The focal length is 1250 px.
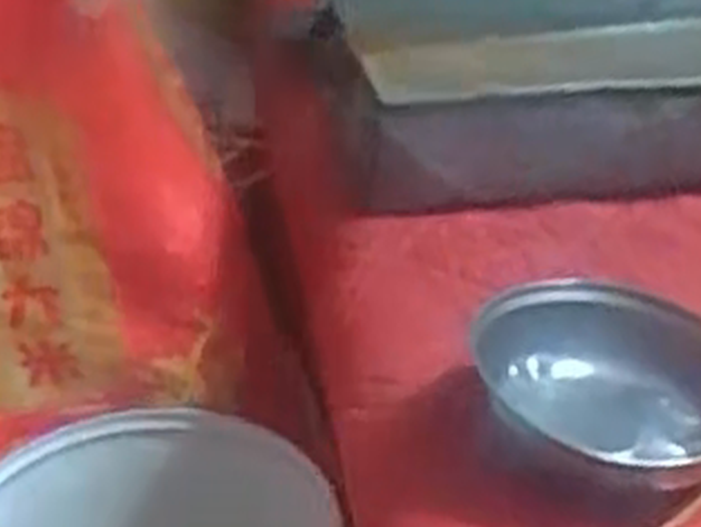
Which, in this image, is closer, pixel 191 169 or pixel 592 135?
pixel 592 135

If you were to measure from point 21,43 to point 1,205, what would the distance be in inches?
4.54

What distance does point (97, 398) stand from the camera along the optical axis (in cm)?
95.1

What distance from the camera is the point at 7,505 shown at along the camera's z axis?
2.961 feet

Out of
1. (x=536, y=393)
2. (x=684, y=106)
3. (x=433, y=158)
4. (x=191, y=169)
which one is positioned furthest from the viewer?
(x=191, y=169)

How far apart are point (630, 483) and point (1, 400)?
568 millimetres

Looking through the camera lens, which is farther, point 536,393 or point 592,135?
point 592,135

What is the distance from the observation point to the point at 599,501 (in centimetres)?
55.2

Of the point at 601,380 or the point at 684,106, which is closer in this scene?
the point at 601,380

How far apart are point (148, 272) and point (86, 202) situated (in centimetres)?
7.1

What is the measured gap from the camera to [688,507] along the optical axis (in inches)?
22.19

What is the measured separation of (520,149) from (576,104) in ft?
0.155

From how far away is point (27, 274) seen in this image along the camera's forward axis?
0.912 meters

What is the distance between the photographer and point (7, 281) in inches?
35.99

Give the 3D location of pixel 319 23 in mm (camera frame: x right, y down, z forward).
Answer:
(-28, -216, 1126)

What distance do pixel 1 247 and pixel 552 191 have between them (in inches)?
15.30

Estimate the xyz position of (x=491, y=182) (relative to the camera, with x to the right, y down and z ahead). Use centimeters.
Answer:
(9.8, -5.6, 86.3)

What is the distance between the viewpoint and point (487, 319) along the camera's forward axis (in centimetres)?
64.7

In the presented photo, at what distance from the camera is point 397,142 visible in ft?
2.883

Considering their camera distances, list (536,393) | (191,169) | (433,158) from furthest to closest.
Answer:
(191,169) > (433,158) > (536,393)

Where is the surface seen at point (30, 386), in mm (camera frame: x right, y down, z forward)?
(-242, 93, 960)

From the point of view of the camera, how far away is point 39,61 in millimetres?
860

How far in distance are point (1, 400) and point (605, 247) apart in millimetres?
477
